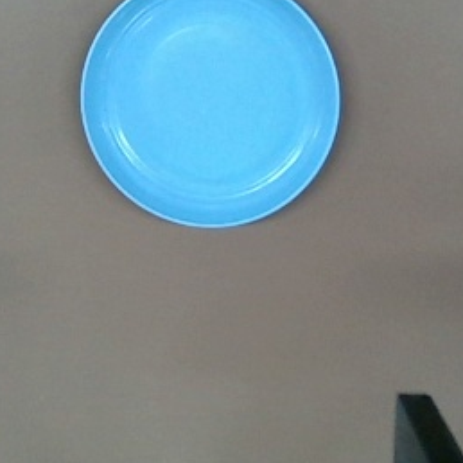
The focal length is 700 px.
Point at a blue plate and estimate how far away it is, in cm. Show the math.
Location: (209, 99)
Edge pixels: (81, 98), (338, 98)
Apparent size = 338 - 81 = 257 px
True size ≈ 20.0 cm
Distance from the camera = focal length * true size / apparent size = 700 * 20.0 / 257 = 54.5 cm
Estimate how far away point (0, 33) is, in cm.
54.8
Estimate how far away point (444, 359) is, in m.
0.598
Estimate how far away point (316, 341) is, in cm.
59.8
